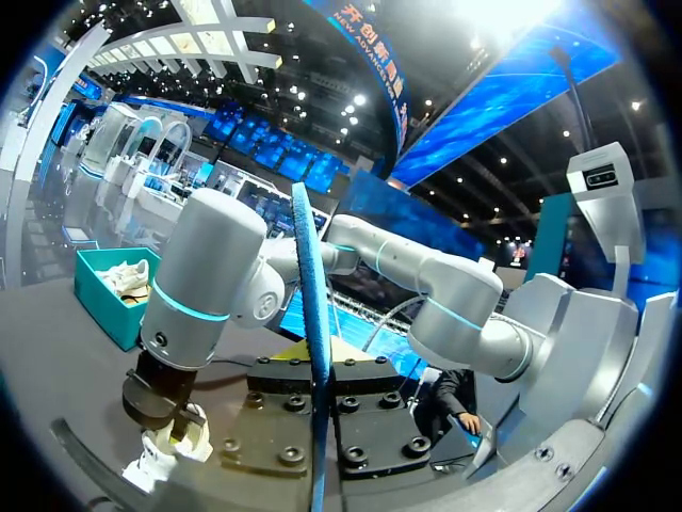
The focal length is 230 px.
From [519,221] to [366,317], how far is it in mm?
6507

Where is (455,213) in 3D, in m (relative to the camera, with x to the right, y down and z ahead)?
(4.107, -1.387, 6.713)

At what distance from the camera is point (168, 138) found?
13.745 ft

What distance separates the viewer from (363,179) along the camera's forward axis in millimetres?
2378

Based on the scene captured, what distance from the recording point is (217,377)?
0.511 meters

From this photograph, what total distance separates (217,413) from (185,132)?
6.747m

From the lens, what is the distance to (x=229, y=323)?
84.7 centimetres

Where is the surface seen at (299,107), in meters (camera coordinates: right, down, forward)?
(-0.947, -4.207, 5.388)

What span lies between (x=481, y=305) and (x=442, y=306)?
6.4 centimetres

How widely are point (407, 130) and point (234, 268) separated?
5840 millimetres

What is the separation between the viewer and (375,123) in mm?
4795

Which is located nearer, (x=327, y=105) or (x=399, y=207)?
(x=399, y=207)

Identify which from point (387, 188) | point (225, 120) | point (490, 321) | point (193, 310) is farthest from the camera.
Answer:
point (225, 120)

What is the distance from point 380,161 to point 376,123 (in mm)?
1564

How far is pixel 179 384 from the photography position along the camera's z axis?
185 mm

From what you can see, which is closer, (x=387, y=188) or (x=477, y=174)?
(x=387, y=188)

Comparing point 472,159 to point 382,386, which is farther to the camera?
point 472,159

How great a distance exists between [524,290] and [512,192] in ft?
21.088

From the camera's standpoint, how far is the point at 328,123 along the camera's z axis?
5.659 metres

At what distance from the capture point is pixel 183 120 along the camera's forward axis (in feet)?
14.316

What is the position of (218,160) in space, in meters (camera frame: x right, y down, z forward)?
(-3.586, -2.968, 5.996)

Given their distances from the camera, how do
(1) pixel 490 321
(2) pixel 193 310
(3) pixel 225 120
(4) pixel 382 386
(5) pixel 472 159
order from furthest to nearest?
(3) pixel 225 120 → (5) pixel 472 159 → (1) pixel 490 321 → (2) pixel 193 310 → (4) pixel 382 386

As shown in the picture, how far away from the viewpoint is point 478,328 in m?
0.298
